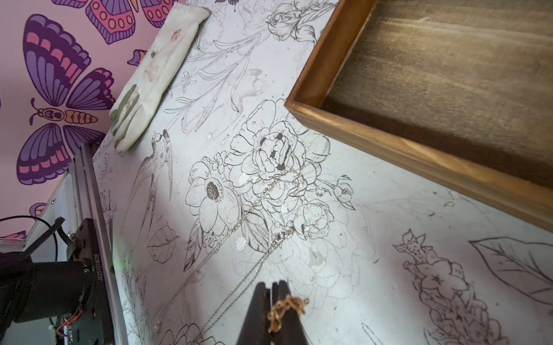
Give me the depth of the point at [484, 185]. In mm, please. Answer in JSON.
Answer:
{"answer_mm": 103}
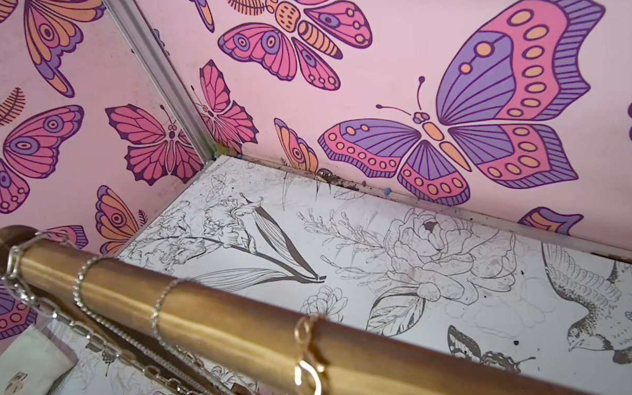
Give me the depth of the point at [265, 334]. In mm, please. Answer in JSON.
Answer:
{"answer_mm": 81}
